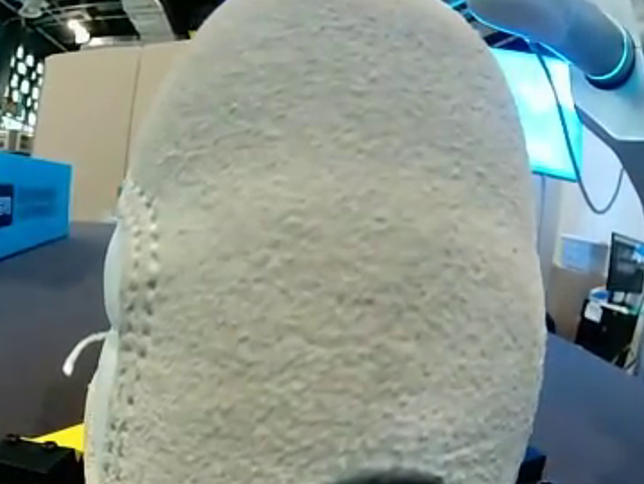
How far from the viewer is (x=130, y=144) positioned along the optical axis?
2174 millimetres

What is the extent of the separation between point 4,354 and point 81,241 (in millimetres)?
472

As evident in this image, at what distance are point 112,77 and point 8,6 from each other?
5.023 metres

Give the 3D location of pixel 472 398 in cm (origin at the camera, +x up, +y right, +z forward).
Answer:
(-2.2, 2.2, 4.8)

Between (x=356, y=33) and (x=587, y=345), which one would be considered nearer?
(x=356, y=33)

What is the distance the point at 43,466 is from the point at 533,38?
0.602 m

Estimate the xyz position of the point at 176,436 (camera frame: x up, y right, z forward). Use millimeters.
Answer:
(-26, -19, 43)

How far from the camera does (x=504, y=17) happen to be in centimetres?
37.8

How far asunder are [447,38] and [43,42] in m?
7.812

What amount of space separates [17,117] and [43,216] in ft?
21.500

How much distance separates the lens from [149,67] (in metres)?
2.144

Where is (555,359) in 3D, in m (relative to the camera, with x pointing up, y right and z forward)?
(-0.096, 0.213, 0.281)

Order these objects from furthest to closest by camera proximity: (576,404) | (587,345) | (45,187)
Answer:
(587,345) > (45,187) > (576,404)

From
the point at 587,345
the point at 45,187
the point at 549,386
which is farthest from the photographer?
the point at 587,345

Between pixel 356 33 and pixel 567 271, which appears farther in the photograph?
pixel 567 271

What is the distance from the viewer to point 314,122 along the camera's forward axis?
5.0 centimetres

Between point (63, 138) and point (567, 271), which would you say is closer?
point (63, 138)

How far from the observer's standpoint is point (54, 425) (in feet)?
0.374

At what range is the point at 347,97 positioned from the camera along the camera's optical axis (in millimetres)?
51

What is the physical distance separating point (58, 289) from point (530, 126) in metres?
1.990

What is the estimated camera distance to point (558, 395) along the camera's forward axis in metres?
0.208

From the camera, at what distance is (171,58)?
2156mm

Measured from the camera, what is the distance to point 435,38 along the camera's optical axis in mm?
55
